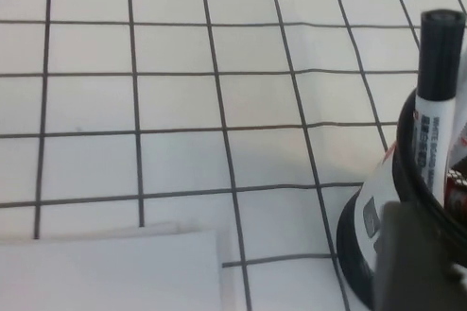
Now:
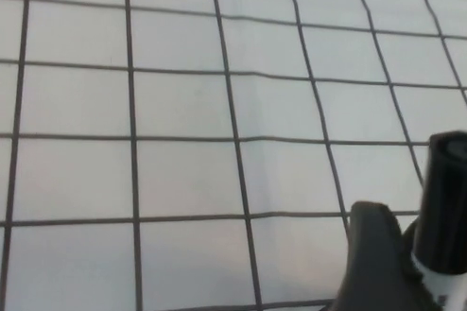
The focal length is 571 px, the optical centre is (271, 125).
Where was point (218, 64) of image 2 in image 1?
[274, 18]
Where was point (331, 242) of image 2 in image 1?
[369, 142]
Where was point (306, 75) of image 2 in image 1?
[343, 23]
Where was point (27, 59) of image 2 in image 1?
[133, 21]
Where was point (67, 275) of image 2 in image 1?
[181, 164]
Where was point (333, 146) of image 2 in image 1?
[367, 75]
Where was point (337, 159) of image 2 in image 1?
[371, 84]
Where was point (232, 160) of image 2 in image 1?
[289, 87]
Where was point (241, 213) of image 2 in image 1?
[299, 123]
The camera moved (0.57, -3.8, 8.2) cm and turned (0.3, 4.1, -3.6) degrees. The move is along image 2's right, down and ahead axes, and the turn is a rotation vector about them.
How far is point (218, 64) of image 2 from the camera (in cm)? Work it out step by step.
Same point in image 1: (274, 18)
Lens distortion: small
Without the rotation = (274, 18) rotated by (-0.3, -4.1, 3.6) degrees = (240, 20)
Shift in y = 20 − 64 = -44 px
Pixels from centre = 20 − 125 = -105 px
Depth = (focal length × move down − pixels from centre × move ahead) ÷ shift = (571 × (-3.8) − (-105) × 8.2) ÷ (-44) = (-2169.8 − (-861)) ÷ (-44) = -1308.8 ÷ (-44) = 29.7 cm
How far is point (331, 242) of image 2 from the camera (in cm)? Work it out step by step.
Same point in image 1: (369, 142)
Lens distortion: small
Without the rotation = (369, 142) rotated by (-0.3, -4.1, 3.6) degrees = (326, 150)
Shift in y = 150 − 242 = -92 px
Pixels from centre = 150 − 125 = 25 px
Depth = (focal length × move down − pixels from centre × move ahead) ÷ shift = (571 × (-3.8) − 25 × 8.2) ÷ (-92) = (-2169.8 − 205) ÷ (-92) = -2374.8 ÷ (-92) = 25.8 cm
